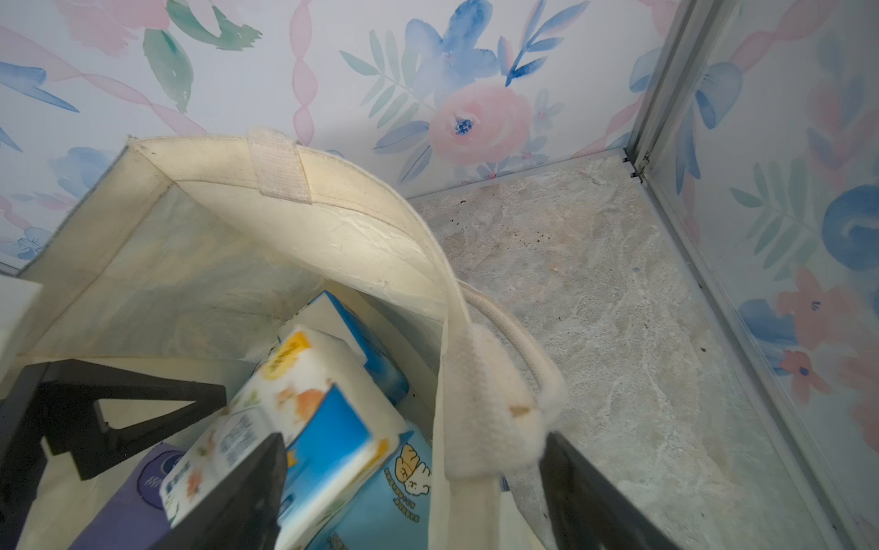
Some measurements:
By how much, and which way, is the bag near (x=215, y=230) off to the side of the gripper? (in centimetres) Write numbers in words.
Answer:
left sixteen centimetres
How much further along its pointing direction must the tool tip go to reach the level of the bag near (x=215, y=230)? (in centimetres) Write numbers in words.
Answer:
seventeen centimetres
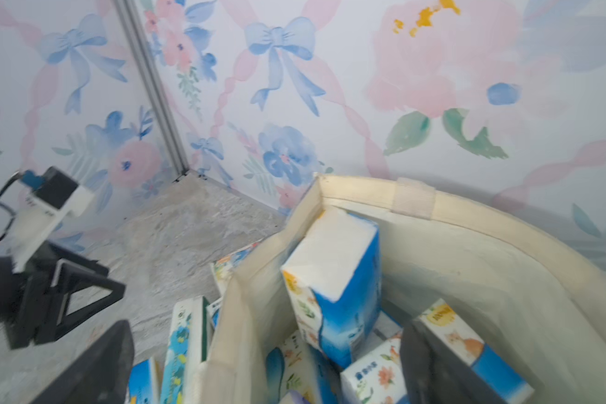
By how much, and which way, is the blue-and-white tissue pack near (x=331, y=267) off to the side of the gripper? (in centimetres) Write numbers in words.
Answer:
right five centimetres
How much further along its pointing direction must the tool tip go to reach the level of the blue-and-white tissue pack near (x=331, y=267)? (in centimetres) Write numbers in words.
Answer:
sixteen centimetres
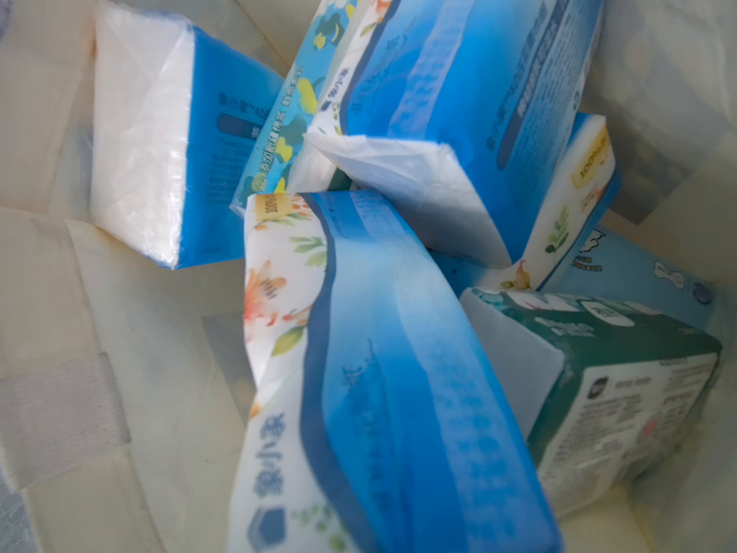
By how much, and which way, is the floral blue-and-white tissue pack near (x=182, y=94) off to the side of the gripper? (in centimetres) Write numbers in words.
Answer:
left nine centimetres
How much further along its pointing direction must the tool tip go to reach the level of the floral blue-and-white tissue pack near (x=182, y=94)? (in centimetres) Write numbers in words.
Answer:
nine centimetres
